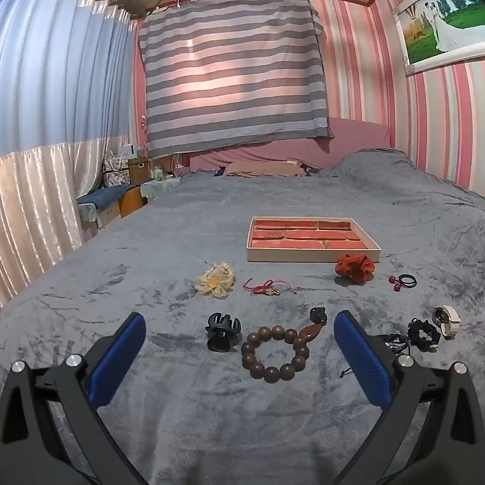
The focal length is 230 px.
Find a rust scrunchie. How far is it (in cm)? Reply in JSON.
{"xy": [354, 268], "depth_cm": 40.2}
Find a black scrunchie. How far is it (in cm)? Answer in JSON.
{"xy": [424, 334], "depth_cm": 27.3}
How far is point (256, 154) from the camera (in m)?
2.000
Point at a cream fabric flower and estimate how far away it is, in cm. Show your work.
Pixel: (214, 280)
Endpoints: (202, 296), (232, 267)
Apparent size = √((232 - 202)² + (296 - 267)²) = 42 px
Physical size ≈ 8.4 cm
Distance = focal length · physical size / apparent size = 230 · 8.4 / 42 = 46.0 cm
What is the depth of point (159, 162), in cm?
220.5
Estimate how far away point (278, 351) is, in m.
0.294
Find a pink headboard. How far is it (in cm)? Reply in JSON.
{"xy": [275, 157], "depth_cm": 198.9}
